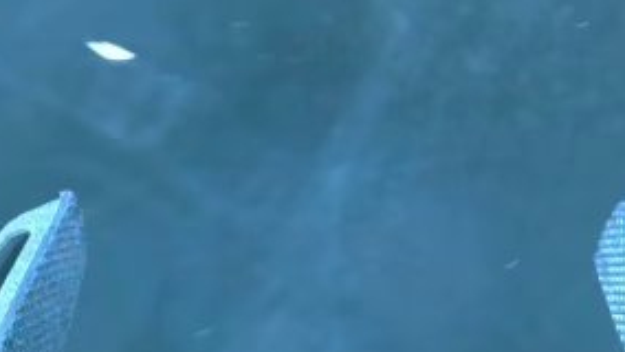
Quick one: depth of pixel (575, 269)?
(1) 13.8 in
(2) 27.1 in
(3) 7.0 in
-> 1
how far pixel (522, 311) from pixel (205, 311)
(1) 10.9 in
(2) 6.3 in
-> 2
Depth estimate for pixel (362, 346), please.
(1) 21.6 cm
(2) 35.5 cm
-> 2
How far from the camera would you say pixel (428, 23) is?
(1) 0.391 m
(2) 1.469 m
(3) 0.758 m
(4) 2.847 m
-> 1
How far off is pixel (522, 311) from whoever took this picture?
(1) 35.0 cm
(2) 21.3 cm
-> 1
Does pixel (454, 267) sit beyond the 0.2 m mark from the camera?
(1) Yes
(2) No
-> 1
